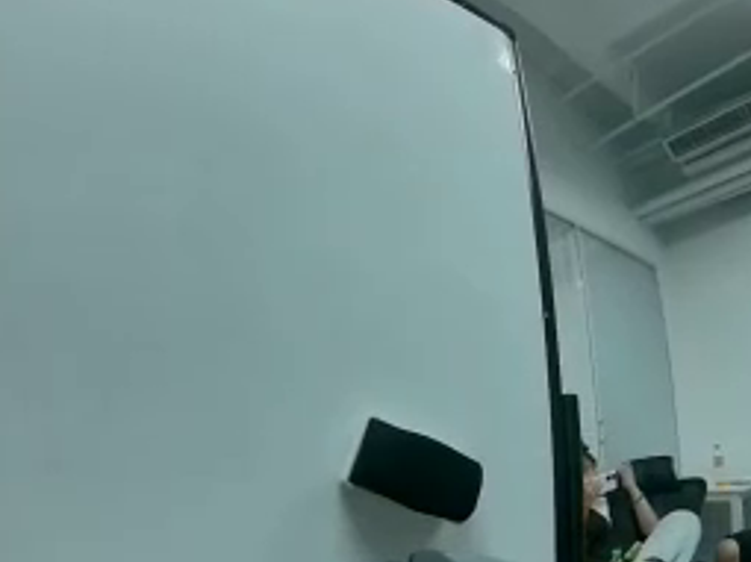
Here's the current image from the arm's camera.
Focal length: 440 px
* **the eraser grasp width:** 2.2 inches
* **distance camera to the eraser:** 12.5 inches
